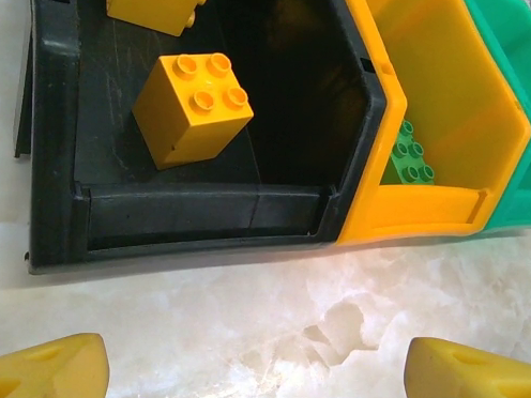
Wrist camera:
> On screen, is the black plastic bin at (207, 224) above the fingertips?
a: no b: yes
b
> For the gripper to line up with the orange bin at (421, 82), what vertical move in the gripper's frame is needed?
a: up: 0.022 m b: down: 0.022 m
a
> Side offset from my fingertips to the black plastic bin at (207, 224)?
Left: 0.018 m
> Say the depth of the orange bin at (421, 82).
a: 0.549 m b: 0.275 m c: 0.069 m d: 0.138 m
b
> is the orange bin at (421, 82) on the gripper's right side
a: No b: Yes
b
